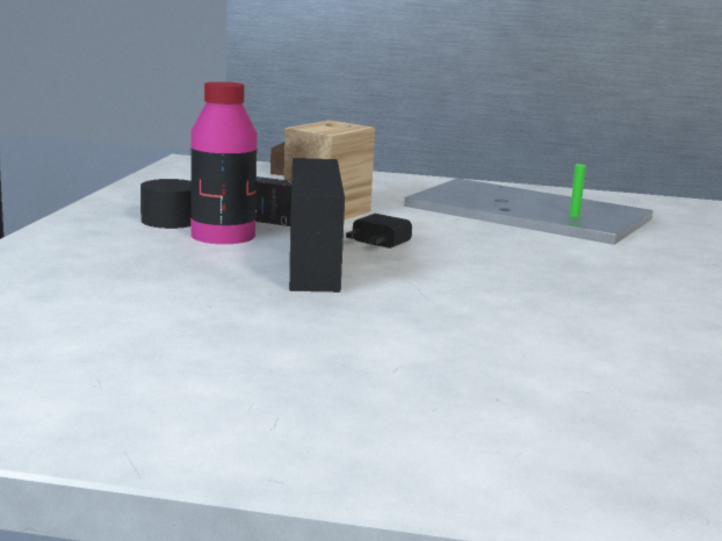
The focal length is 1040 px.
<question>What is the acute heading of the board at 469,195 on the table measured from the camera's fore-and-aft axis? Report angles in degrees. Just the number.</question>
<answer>60</answer>
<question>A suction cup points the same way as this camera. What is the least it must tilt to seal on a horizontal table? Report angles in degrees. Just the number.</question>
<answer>73</answer>
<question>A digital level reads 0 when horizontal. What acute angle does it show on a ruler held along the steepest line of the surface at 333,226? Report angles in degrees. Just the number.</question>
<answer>90</answer>
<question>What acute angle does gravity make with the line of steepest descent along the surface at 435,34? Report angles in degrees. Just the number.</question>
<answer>0</answer>
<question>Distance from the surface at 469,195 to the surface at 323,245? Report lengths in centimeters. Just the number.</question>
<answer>30.7</answer>
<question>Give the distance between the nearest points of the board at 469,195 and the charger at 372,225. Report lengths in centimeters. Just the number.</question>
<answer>10.4</answer>
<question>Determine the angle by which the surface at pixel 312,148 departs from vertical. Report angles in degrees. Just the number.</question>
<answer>0</answer>
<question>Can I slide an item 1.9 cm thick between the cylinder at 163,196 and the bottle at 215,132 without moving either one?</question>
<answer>no</answer>
